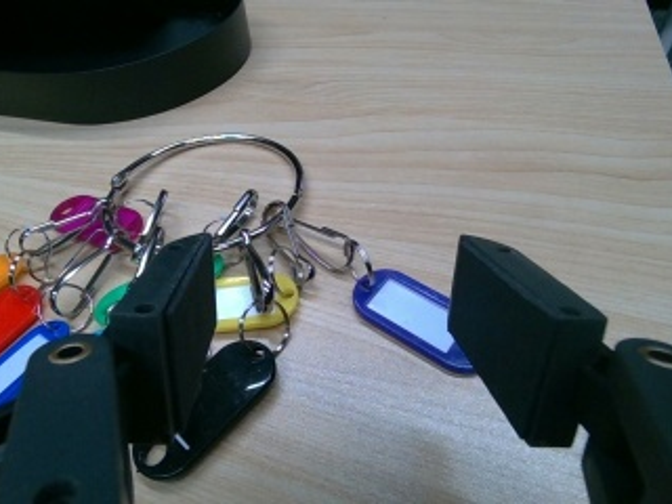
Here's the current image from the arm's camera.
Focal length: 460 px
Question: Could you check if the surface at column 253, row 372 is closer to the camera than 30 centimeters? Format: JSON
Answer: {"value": true}

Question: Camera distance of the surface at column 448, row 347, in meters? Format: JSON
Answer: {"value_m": 0.138}

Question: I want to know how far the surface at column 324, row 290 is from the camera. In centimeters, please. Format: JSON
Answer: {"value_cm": 15.8}

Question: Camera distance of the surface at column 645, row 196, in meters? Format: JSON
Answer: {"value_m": 0.183}

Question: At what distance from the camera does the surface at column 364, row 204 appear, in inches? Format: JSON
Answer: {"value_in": 7.4}

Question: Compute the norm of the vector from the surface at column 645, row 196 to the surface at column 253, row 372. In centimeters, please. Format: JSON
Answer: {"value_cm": 16.0}

